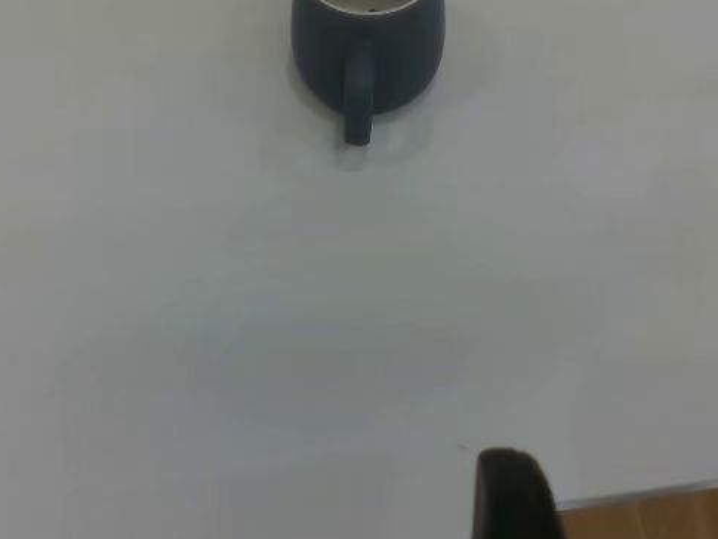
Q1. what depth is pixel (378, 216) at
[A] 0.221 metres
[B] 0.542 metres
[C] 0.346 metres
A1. [B] 0.542 metres

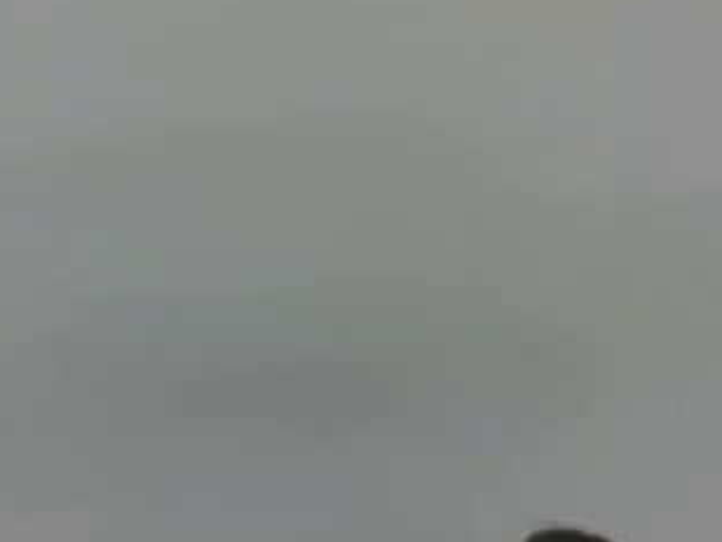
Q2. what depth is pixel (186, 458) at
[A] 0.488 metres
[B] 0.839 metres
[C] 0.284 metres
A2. [A] 0.488 metres

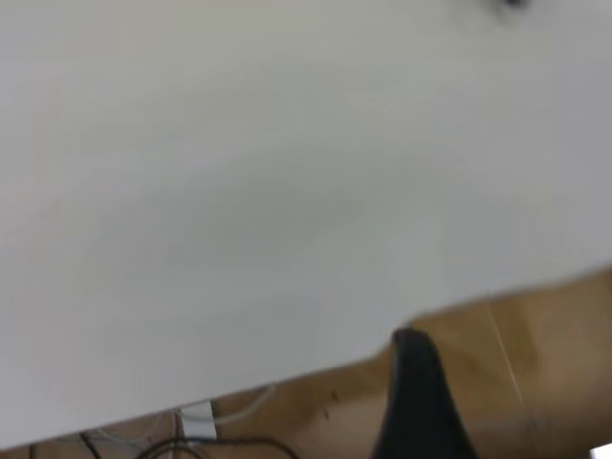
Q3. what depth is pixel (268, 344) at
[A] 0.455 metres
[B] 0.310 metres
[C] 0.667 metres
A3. [A] 0.455 metres

